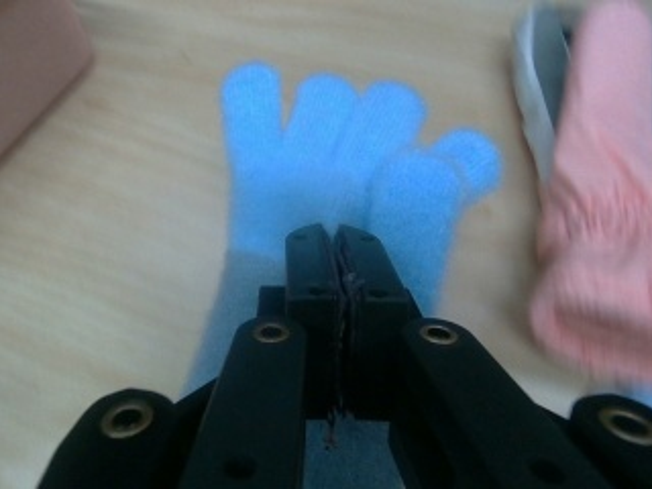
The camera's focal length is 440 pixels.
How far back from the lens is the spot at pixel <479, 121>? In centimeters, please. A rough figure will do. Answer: That's 26 centimeters.
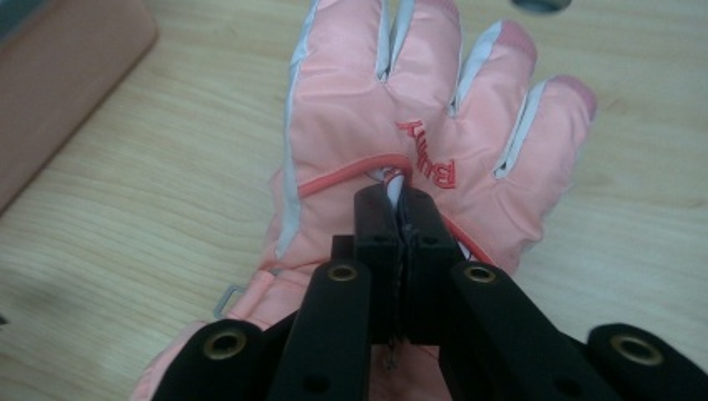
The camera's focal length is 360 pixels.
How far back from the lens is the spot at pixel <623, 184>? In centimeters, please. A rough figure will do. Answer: That's 21 centimeters.
